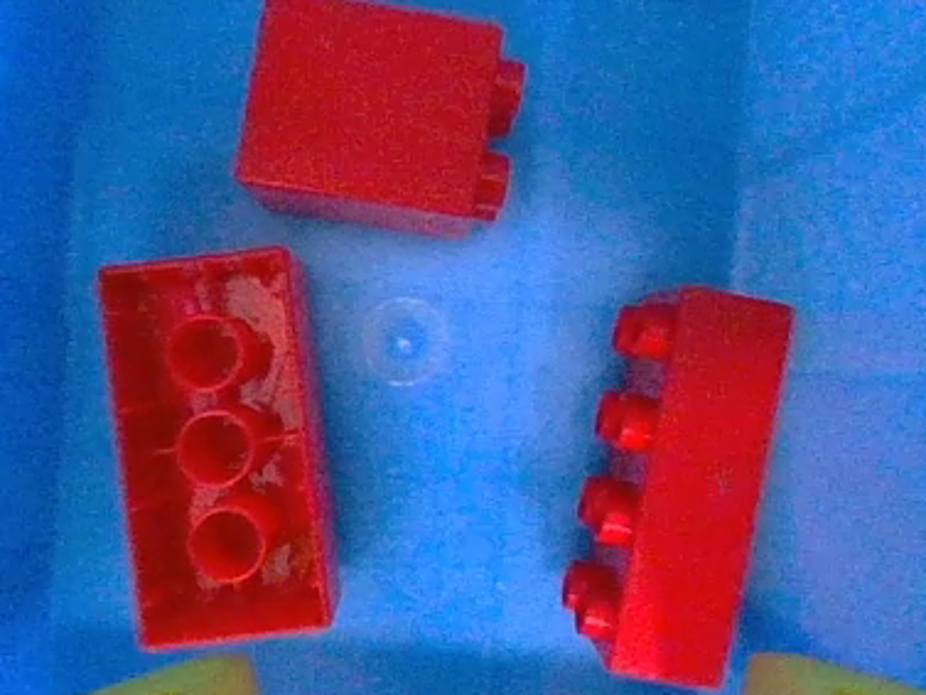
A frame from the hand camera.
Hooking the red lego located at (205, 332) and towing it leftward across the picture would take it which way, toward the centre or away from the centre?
Away from the centre.
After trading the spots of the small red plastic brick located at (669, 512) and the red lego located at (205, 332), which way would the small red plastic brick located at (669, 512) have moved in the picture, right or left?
Left.
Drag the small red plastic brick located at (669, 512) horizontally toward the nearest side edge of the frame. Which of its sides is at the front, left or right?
Right.
